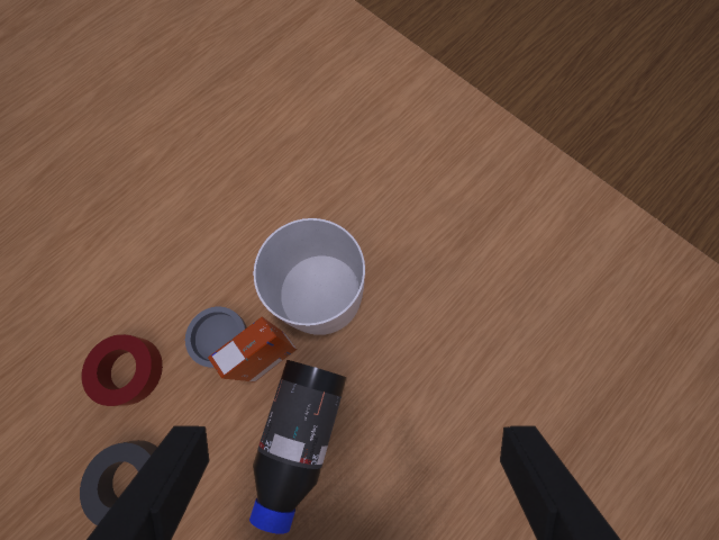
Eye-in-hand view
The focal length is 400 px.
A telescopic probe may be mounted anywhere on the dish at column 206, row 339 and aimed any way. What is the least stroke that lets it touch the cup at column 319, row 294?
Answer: ~3.3 centimeters
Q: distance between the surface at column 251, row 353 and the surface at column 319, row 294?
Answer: ~10.6 centimeters
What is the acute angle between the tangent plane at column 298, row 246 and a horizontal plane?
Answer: ~87 degrees
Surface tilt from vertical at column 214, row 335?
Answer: ~90 degrees
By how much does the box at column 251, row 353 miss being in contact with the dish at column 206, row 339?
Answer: ~0.8 centimeters
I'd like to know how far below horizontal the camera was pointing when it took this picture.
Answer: ~73 degrees
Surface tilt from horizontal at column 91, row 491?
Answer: ~1 degree
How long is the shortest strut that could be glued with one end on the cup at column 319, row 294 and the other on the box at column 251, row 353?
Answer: ~0.6 centimeters
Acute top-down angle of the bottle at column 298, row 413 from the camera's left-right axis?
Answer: ~74 degrees
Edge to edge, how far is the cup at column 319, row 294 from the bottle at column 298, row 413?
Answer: ~2.4 centimeters
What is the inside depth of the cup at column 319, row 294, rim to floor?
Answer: ~7.2 centimeters
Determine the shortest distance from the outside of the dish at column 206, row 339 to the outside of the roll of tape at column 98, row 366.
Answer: ~2.6 centimeters
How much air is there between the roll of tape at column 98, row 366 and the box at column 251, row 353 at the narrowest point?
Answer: ~7.1 centimeters
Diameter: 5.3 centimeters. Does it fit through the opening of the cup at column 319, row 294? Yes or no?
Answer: Yes
